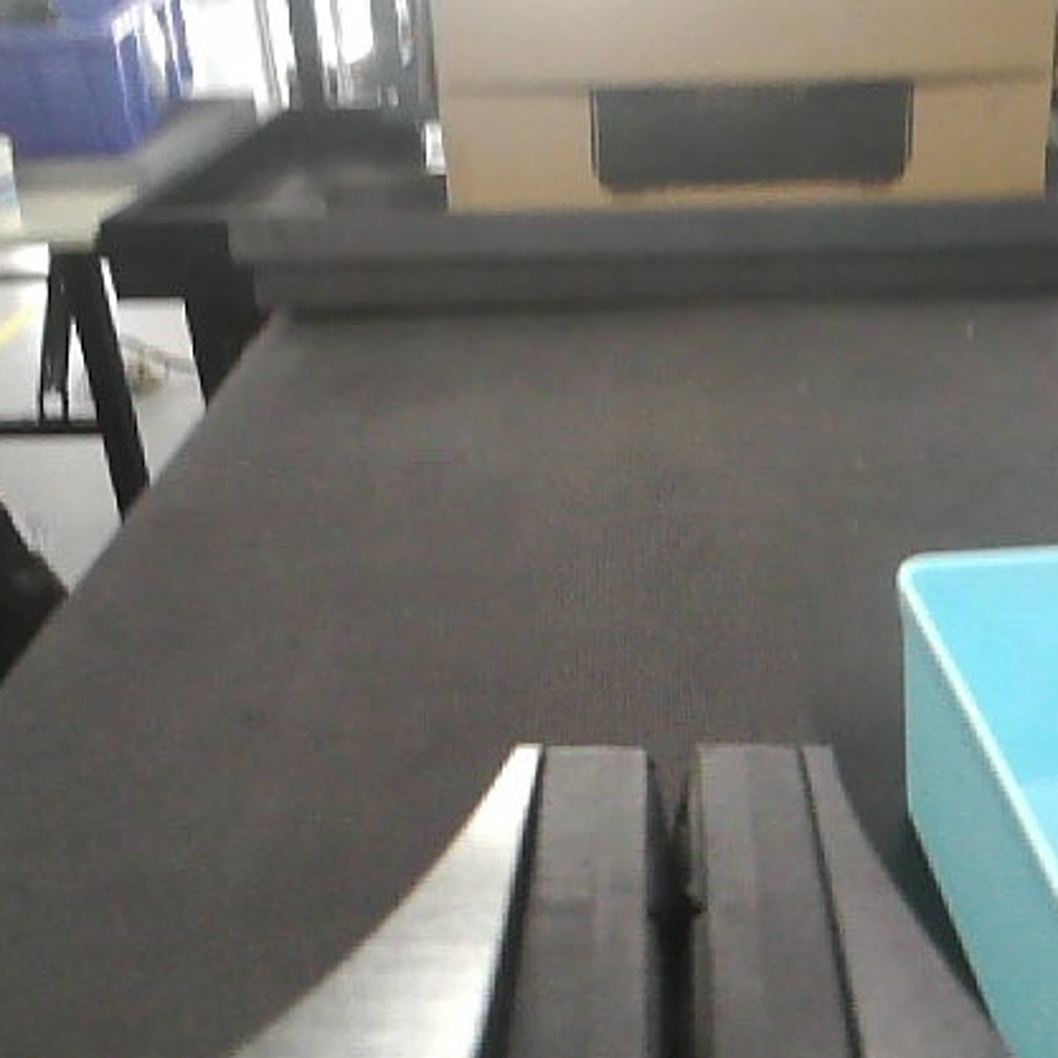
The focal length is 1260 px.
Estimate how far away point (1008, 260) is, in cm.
96.4
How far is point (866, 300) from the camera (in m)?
0.971
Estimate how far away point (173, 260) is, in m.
1.312
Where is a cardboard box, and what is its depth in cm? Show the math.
Location: (577, 26)
Edge pixels: (437, 64), (1051, 64)
Size in the image = 1051 - 437 = 614 px
Real size ≈ 44.9 cm
Depth = focal length · real size / size in the image = 1260 · 44.9 / 614 = 92.1 cm
